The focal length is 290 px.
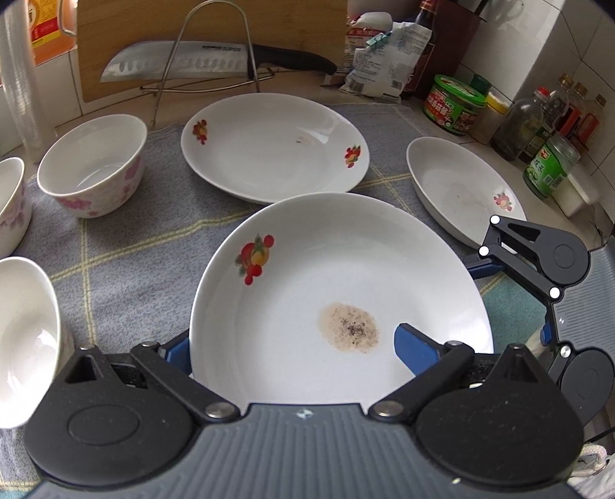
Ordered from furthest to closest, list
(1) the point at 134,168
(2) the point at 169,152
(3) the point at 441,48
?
(3) the point at 441,48
(2) the point at 169,152
(1) the point at 134,168

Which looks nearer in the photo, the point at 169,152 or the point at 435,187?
the point at 169,152

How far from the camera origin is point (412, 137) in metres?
0.366

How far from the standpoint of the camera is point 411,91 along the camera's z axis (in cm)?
43.7

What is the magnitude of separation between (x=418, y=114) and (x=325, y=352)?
451mm

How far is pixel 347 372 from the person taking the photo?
0.149 meters

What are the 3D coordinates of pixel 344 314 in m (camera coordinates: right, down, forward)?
(0.024, 0.033, 0.165)

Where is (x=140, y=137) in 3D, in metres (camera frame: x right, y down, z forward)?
(-0.142, -0.104, 0.202)

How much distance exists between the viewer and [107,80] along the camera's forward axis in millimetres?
207

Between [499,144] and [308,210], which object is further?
[499,144]

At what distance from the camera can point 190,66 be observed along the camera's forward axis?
250 millimetres

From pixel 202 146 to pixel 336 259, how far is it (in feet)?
0.576

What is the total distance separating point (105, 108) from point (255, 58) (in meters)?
0.225

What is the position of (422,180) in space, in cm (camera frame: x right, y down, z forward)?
(13.6, -9.0, 30.1)

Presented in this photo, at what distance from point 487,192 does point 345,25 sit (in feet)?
1.014

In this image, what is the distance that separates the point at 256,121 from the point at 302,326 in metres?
0.240

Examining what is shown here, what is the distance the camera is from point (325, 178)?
26.6cm

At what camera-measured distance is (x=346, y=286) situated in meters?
0.173

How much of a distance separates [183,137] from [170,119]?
98 millimetres

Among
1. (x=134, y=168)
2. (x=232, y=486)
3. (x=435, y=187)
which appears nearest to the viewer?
(x=232, y=486)

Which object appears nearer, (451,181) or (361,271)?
(361,271)

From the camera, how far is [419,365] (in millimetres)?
113

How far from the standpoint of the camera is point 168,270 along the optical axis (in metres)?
0.191
